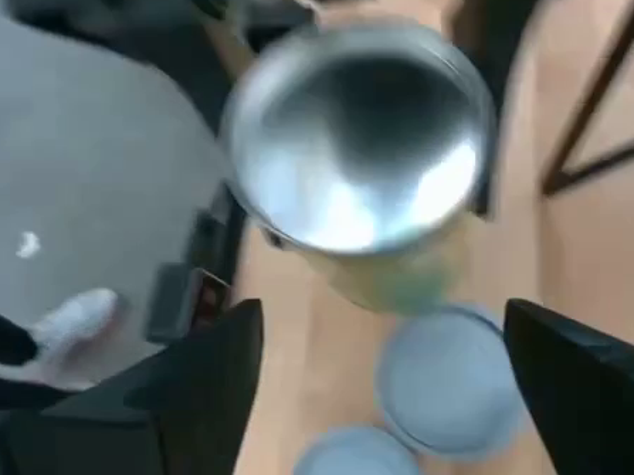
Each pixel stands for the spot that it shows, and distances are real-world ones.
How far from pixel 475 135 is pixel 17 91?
1957 millimetres

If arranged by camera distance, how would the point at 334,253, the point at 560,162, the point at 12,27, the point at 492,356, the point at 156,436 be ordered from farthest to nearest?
the point at 12,27 > the point at 560,162 > the point at 492,356 > the point at 334,253 > the point at 156,436

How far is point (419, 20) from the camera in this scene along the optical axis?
36.9 centimetres

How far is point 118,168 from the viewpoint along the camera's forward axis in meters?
1.437

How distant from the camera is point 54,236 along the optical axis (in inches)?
54.64

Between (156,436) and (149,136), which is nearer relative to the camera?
(156,436)

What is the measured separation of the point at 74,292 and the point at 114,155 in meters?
0.441

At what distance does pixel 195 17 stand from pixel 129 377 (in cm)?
9.9

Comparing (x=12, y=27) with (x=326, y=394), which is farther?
(x=12, y=27)

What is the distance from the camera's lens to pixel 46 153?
59.87 inches

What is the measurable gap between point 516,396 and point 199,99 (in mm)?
166

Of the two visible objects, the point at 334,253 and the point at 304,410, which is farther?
the point at 304,410

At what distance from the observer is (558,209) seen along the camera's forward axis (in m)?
0.289

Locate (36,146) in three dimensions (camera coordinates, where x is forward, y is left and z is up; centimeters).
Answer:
(154.1, 91.3, 29.6)

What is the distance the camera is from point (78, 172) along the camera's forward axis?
4.796ft

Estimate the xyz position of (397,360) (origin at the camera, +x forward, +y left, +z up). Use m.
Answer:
(0.200, -0.036, -0.055)

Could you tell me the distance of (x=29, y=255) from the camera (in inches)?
54.24

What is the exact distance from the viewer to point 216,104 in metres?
0.142

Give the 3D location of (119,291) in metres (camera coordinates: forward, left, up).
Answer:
(1.273, 0.532, -0.146)

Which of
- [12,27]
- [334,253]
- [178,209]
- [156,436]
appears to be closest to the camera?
[156,436]

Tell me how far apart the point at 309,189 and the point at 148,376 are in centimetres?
7.0

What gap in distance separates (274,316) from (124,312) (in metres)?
1.071

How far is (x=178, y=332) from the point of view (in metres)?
0.257
